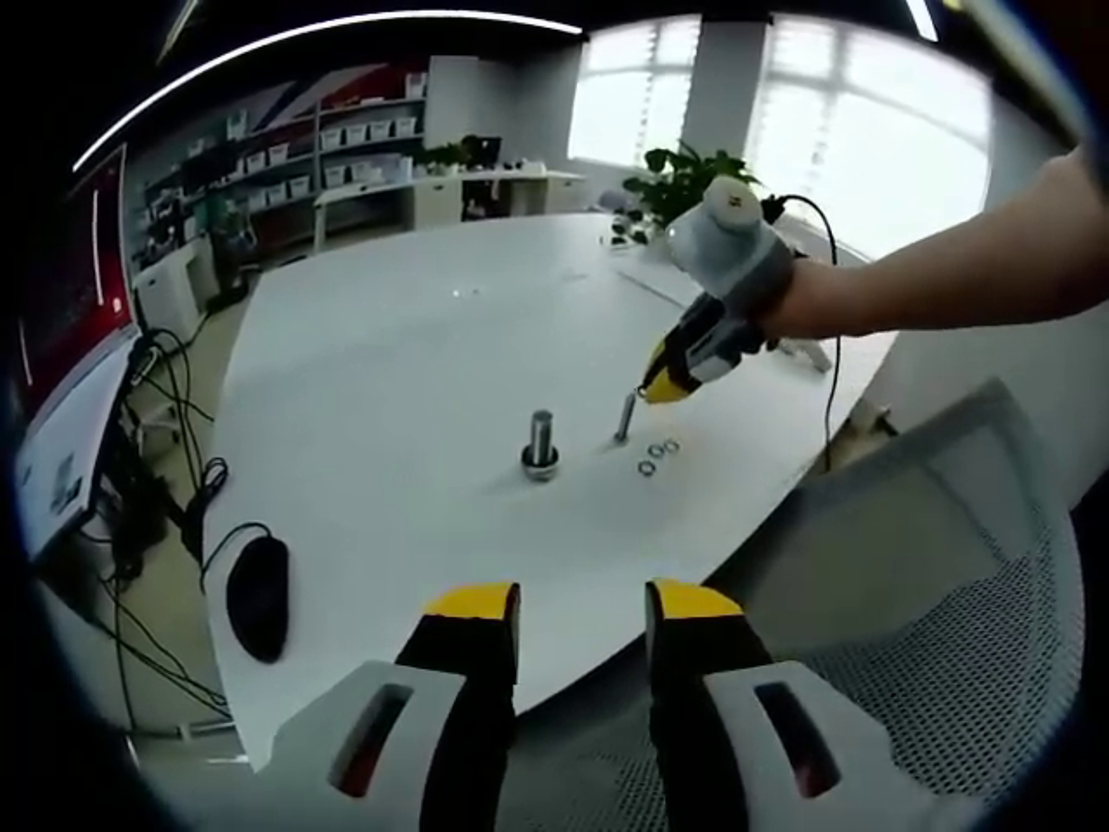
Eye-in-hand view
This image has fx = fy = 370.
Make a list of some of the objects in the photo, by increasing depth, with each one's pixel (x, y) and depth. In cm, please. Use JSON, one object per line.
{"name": "white desk", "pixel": [420, 416], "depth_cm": 38.1}
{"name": "green potted plant", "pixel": [676, 182], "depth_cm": 84.8}
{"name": "white desk", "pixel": [539, 200], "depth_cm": 296.2}
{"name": "white storage bin", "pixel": [335, 175], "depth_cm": 328.2}

